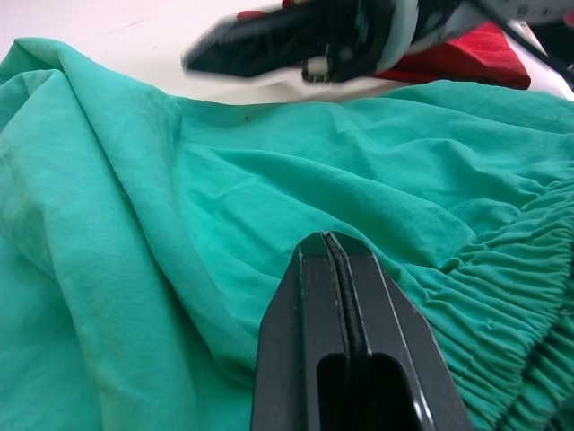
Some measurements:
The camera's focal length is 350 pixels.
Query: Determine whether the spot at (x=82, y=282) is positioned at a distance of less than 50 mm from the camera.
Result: no
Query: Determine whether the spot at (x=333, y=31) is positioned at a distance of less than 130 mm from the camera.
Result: no
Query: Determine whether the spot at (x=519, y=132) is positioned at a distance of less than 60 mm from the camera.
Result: no
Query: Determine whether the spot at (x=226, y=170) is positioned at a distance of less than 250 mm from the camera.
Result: yes
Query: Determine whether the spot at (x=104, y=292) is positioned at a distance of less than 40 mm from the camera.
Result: no
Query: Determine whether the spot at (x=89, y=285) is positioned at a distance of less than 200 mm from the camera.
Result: yes
